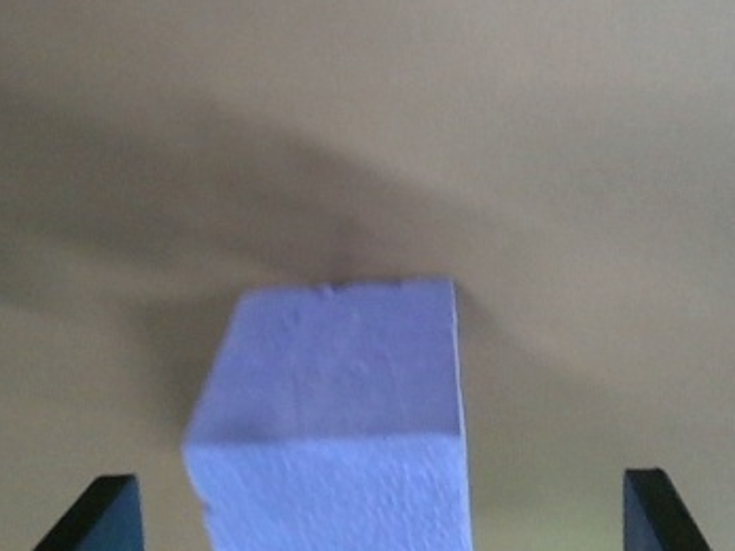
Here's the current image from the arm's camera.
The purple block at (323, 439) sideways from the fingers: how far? 13 mm left.
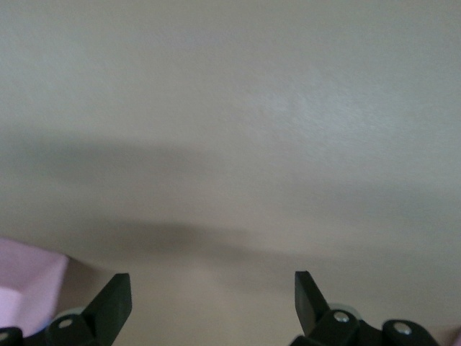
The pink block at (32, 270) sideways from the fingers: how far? 141 mm left.
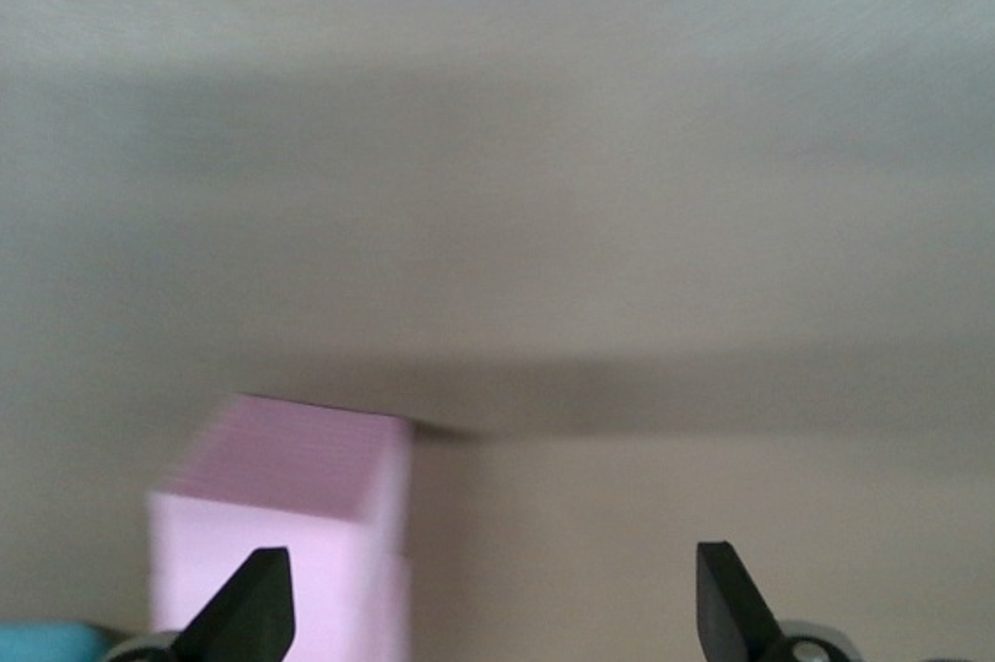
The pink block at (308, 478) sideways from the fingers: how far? 61 mm left.
